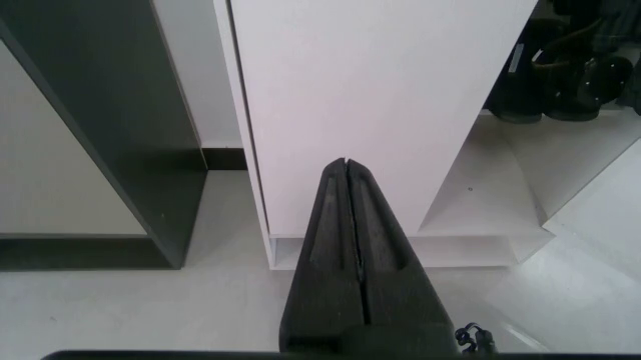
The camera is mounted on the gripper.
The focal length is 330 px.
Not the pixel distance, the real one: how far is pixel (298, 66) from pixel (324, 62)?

Roughly 25 millimetres.

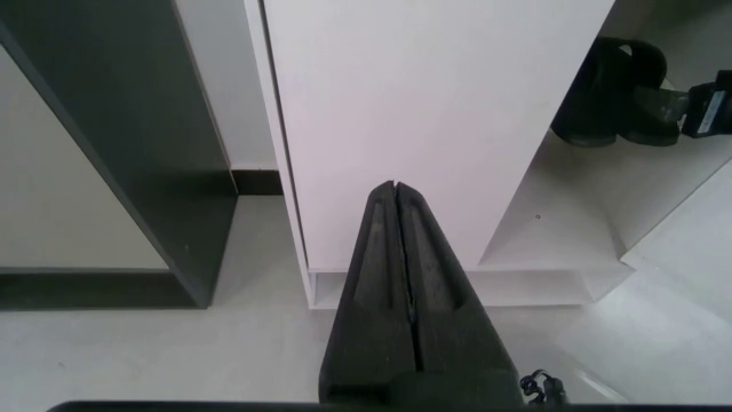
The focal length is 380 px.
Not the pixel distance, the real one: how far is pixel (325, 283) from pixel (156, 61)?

Roughly 441 millimetres.

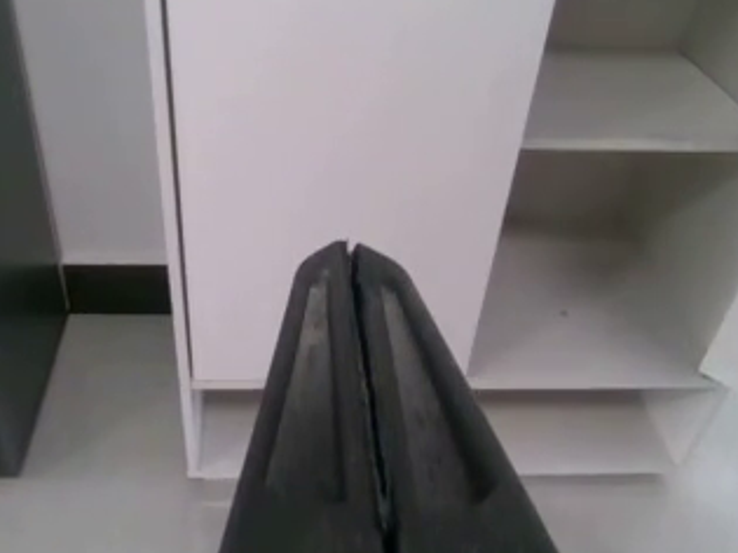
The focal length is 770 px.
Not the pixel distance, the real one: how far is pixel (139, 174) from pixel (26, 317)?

Roughly 211 millimetres.

